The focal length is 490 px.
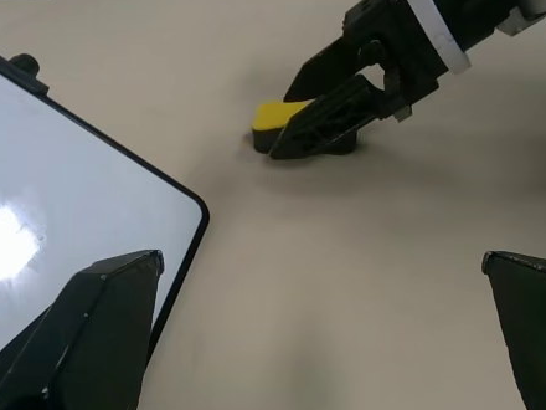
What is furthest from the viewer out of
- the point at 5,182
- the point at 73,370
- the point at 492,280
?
the point at 5,182

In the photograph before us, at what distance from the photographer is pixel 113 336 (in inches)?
2.91

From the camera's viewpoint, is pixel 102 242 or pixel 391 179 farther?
pixel 391 179

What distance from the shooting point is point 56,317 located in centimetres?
6.7

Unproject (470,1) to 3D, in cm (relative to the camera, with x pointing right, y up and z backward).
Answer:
(10.1, 10.4, -25.0)

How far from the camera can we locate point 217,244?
274 millimetres

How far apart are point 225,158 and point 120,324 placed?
0.262 m

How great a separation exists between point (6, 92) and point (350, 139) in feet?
0.635

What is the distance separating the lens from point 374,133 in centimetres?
33.7

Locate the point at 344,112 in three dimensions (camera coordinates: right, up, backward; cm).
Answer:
(4.1, 5.3, -28.1)

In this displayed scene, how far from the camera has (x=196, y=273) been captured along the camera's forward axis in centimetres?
25.9

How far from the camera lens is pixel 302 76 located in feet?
1.073

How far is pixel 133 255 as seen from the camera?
99mm

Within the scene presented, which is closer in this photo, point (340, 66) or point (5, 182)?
point (5, 182)

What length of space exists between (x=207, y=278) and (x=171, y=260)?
2.1 cm

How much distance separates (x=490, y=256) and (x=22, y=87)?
22.6 centimetres

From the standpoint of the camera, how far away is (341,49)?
30.5cm

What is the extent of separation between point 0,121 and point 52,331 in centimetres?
19.1

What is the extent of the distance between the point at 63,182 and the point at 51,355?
18.3 cm

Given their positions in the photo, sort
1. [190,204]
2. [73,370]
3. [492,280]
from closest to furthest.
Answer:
1. [73,370]
2. [492,280]
3. [190,204]

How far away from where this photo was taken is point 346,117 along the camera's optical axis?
0.282m

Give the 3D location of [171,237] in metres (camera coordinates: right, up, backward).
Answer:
(-0.053, -0.017, -0.257)
